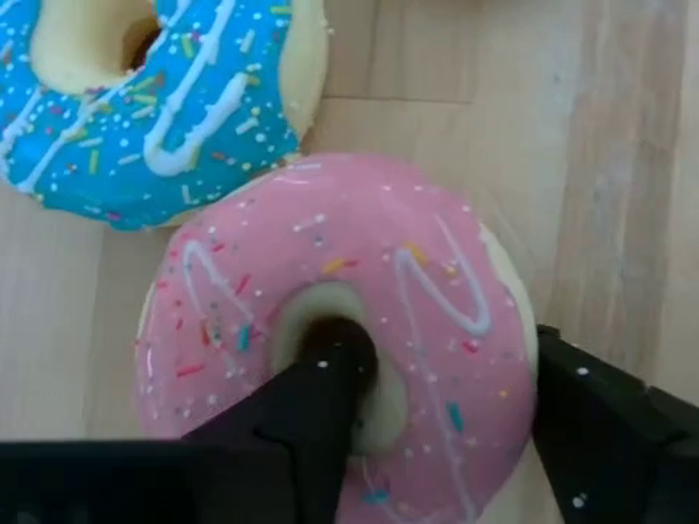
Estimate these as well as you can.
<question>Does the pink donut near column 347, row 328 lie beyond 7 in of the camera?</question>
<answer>no</answer>
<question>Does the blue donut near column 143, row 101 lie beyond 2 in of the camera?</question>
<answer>yes</answer>
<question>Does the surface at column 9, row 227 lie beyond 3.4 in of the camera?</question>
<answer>yes</answer>
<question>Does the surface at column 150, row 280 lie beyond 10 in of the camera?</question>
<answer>no</answer>
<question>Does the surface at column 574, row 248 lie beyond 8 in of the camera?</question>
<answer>no</answer>
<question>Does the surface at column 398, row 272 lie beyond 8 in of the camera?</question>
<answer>no</answer>
